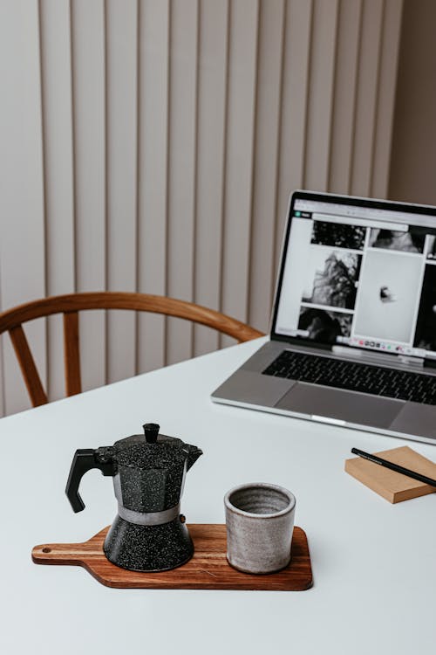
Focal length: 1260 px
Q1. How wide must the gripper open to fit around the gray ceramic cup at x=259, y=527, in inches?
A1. 2.9 inches, roughly.

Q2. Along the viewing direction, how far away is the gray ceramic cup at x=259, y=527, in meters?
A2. Estimated at 1.353 meters.

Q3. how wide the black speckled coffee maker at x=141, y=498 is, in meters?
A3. Looks like 0.148 meters.

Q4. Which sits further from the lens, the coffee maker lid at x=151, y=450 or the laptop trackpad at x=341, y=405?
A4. The laptop trackpad is the more distant one.

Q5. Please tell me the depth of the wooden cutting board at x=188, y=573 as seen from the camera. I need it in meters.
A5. Roughly 1.378 meters from the viewpoint.

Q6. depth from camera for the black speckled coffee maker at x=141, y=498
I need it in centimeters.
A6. Somewhere near 136.4 centimeters.

